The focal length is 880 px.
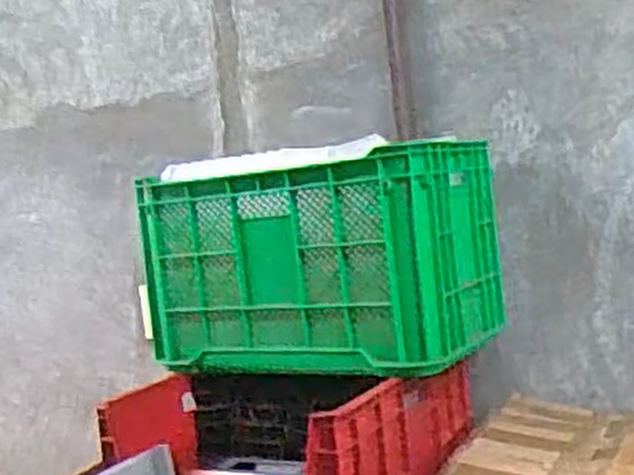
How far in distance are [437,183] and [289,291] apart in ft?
0.89

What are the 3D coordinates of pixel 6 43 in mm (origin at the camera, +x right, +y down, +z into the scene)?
(-772, -483, 2155)

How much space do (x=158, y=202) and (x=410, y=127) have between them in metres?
0.50

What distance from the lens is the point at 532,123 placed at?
5.063 ft

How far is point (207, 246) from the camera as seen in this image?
4.584ft

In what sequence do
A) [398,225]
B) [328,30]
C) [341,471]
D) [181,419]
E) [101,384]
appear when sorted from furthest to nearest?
[101,384] > [328,30] > [181,419] > [398,225] > [341,471]

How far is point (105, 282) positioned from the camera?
2.06 metres

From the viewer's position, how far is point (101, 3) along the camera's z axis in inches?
78.56

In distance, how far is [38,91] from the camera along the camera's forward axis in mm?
2127

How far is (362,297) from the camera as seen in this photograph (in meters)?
1.27

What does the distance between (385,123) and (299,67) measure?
0.21 meters

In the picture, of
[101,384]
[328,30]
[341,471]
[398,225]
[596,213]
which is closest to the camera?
[341,471]

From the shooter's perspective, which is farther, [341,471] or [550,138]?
[550,138]

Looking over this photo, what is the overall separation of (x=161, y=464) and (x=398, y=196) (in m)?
0.50

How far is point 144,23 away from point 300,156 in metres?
0.66

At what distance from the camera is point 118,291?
2.05 meters

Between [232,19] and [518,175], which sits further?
[232,19]

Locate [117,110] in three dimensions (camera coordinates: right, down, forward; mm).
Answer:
(-460, -294, 2009)

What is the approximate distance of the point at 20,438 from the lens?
2242 millimetres

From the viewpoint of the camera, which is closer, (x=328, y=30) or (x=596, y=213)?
(x=596, y=213)

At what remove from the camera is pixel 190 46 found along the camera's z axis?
6.143 ft

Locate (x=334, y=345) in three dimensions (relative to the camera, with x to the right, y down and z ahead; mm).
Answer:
(25, 158, 1305)

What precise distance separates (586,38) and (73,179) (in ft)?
3.97
